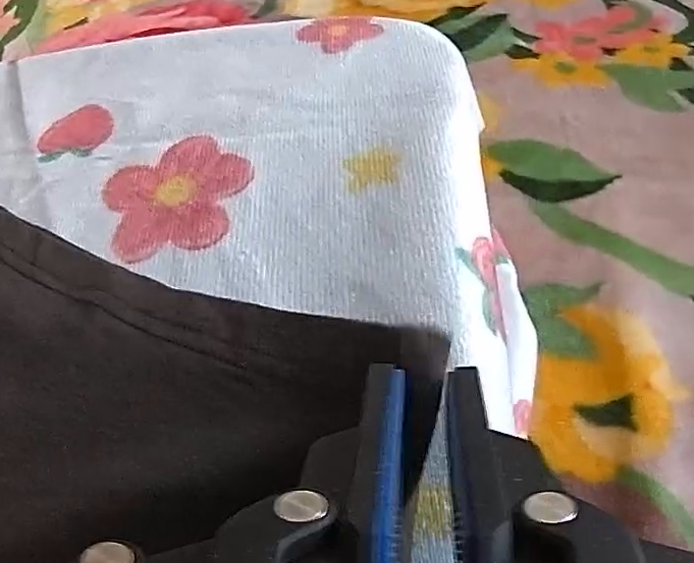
- Given 30 centimeters, is point column 691, row 204 nearer the camera than that? Return a boolean.
= false
- So which is further, point column 373, row 218 or point column 57, row 440?
= point column 373, row 218
- Which is closer: point column 380, row 421, point column 229, row 541?
= point column 229, row 541
